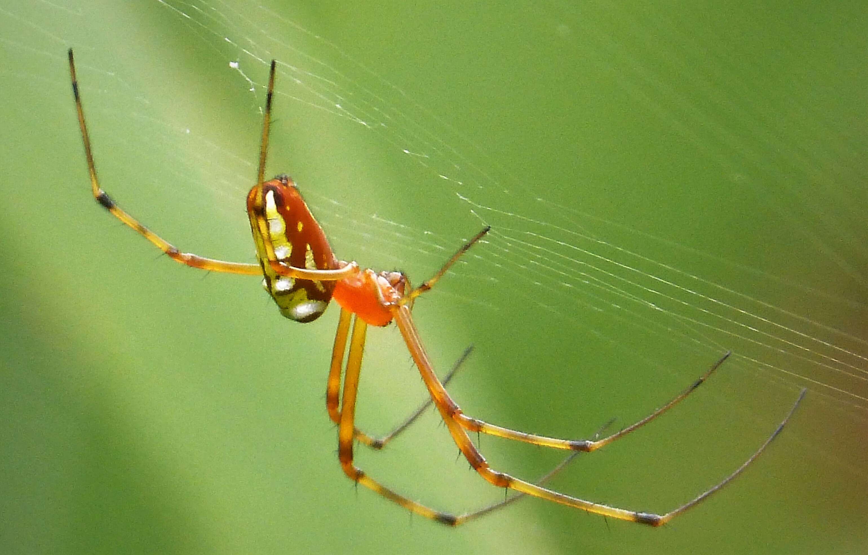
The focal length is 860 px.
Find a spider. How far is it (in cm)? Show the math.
Location: (376, 303)
Opposite edges: (74, 95), (662, 522)
Apparent span = √((662 − 74)² + (522 − 95)²) = 727 px
Physical span ≈ 2.6 cm
Depth = focal length × physical span / apparent span = 860 × 2.6 / 727 = 3.1 cm
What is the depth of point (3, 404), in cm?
4.3
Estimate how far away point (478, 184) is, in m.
0.044
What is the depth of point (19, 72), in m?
0.044
